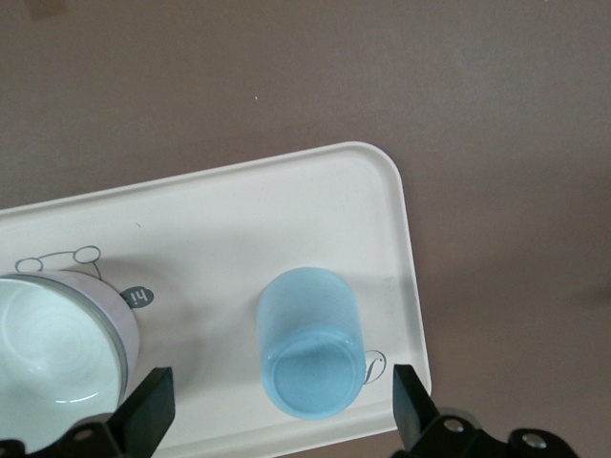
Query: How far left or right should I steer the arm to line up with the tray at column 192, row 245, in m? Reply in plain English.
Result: Compared with the fingertips, the tray at column 192, row 245 sits off to the side by 0.072 meters left.
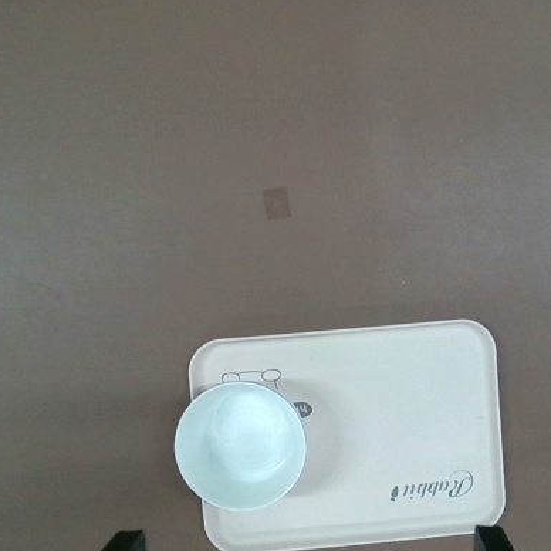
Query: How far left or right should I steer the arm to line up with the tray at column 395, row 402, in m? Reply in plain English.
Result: Compared with the fingertips, the tray at column 395, row 402 sits off to the side by 0.058 meters right.
